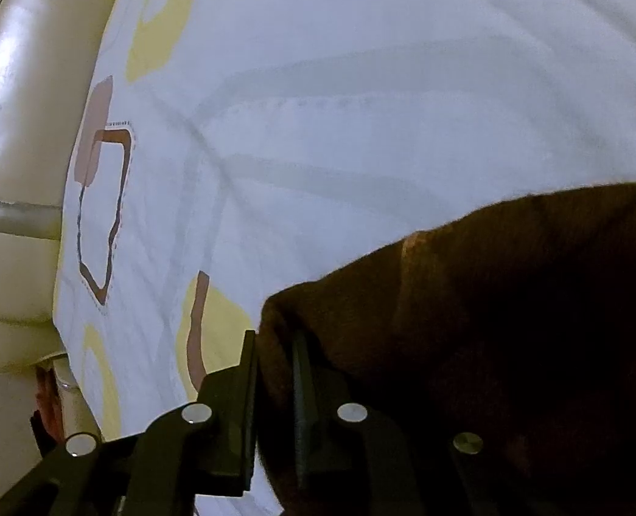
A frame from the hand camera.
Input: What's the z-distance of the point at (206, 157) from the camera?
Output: 21.7cm
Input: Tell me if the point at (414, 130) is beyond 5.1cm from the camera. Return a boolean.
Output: true
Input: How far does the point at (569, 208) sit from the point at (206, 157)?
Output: 19.7cm
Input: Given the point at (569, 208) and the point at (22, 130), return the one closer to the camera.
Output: the point at (569, 208)
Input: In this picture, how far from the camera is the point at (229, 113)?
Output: 20.0cm
